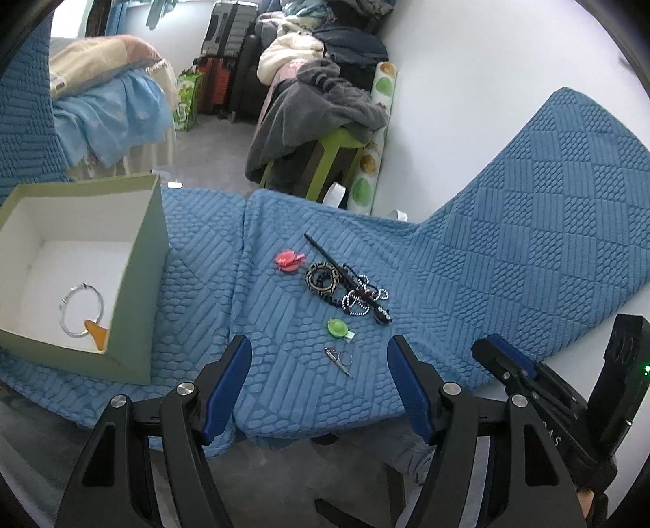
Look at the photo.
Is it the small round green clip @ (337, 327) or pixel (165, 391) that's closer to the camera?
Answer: Pixel (165, 391).
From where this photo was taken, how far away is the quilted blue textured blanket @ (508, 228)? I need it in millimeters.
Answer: Approx. 327mm.
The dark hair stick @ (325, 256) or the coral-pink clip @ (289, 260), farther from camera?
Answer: The dark hair stick.
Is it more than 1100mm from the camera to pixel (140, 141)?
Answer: No.
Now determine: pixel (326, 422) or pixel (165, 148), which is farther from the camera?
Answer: Pixel (165, 148).
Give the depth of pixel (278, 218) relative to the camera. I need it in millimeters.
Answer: Approx. 379mm.
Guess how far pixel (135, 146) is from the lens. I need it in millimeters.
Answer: Approx. 507mm.
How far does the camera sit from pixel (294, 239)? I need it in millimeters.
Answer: Approx. 366mm.
